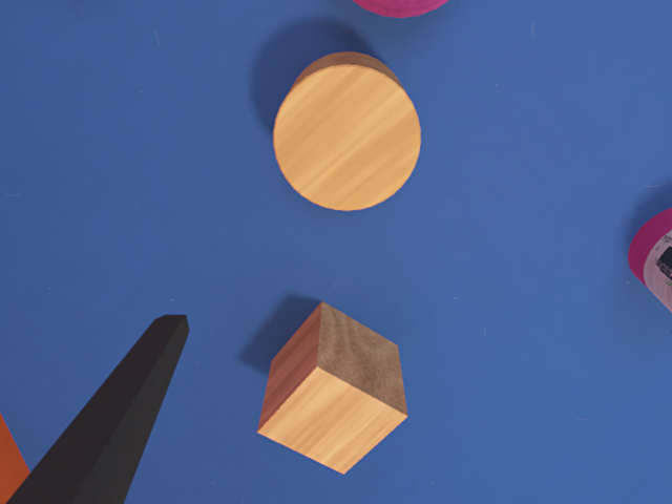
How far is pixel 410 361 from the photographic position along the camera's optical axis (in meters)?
0.281

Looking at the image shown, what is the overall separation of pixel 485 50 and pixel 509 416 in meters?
0.218

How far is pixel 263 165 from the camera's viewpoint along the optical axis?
22.5 centimetres

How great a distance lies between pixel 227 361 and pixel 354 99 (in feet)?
0.591

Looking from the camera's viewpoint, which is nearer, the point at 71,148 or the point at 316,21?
the point at 316,21

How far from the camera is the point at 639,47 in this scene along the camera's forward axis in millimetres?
198

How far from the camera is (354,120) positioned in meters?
0.173

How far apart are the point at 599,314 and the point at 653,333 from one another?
36 mm

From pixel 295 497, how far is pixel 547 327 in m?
0.214

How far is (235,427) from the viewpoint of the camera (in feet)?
1.019

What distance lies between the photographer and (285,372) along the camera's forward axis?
0.250 meters

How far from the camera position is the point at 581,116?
21.1 cm

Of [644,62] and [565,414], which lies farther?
[565,414]

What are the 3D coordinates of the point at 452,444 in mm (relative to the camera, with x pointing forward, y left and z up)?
(314, -76, -127)

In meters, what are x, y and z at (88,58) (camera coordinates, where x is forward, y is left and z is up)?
(0.204, 0.106, 0.083)

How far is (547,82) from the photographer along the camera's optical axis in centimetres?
20.5

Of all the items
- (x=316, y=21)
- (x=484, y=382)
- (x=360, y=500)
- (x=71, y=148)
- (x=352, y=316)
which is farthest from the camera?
(x=360, y=500)
